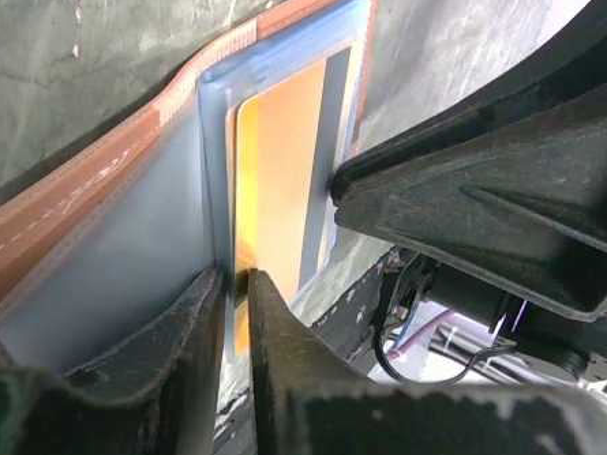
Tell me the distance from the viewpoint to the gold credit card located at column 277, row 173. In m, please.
0.144 meters
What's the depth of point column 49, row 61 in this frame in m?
0.083 meters
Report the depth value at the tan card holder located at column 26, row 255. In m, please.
0.090 meters
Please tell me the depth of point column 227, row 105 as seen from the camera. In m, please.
0.114 meters
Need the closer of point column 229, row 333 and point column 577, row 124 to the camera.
point column 229, row 333
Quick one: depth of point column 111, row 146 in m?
0.098 meters
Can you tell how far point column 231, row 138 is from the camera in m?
0.120 meters
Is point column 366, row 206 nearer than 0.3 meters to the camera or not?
yes
